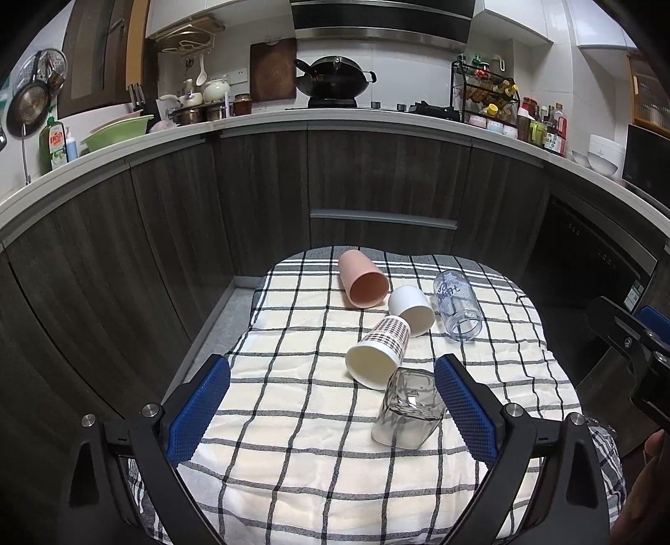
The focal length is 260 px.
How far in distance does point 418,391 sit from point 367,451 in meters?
0.101

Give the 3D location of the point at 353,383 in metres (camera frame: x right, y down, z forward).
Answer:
(0.029, 0.132, 0.326)

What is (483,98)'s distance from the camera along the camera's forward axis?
2.950 ft

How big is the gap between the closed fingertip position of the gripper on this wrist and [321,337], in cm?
26.6

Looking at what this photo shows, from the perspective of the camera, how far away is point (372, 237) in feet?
3.293

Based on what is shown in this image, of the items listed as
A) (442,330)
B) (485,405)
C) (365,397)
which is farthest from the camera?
(442,330)

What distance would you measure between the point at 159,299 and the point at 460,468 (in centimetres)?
82.5

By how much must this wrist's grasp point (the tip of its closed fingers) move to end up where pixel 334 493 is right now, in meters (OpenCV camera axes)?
(0.003, 0.184, 0.075)

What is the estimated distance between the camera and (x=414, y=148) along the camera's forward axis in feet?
2.533

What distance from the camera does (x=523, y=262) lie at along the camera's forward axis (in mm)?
943

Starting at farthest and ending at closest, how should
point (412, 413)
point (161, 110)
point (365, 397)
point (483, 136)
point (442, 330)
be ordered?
point (161, 110) → point (483, 136) → point (442, 330) → point (365, 397) → point (412, 413)

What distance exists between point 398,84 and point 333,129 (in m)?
0.697

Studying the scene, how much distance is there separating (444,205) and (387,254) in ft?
1.550

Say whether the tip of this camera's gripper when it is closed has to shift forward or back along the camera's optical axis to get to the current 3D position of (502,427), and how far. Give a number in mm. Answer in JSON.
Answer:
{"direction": "back", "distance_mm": 74}

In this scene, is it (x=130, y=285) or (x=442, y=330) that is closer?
(x=442, y=330)

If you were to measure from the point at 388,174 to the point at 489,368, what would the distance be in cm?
73.5

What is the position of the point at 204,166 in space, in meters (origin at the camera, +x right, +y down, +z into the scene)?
(-0.479, -0.440, 0.805)

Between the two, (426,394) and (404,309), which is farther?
(404,309)

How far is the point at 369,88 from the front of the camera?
107.3 cm

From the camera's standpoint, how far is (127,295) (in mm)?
516

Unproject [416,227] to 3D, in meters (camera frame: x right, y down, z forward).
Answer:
(0.331, -0.221, 0.953)

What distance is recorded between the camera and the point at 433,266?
56.0 cm

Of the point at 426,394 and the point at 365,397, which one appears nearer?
the point at 426,394

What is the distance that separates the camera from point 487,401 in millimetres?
69

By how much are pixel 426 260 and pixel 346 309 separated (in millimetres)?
256

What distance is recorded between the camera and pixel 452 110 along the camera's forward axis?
0.820 m

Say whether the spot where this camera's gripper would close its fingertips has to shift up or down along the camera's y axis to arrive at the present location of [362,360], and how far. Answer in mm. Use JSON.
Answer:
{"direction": "down", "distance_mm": 59}
